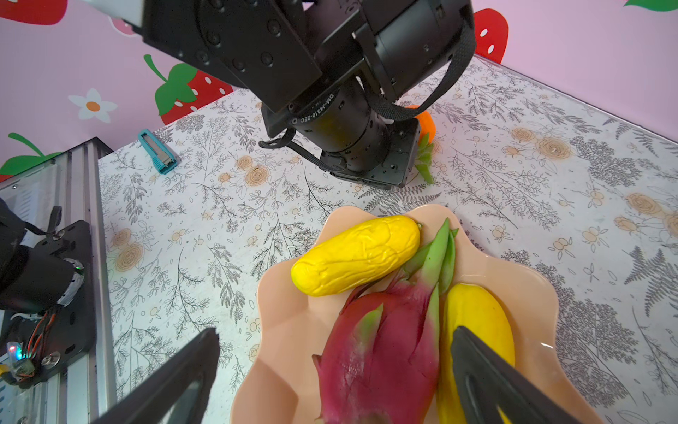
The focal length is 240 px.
**Question:** What's the approach-axis offset to the salmon-pink fruit bowl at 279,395 from the fingertips? Tell me briefly.
**Answer:** 47 mm forward.

**Question:** Distance from the end of the fingers to the dragon fruit at 378,363, please. Tell me briefly.
**Answer:** Around 82 mm to the dragon fruit at 378,363.

**Question:** How far would the fingers have to move in a straight line to touch the yellow fruit at 349,261? Tell me briefly.
**Answer:** 111 mm, roughly.

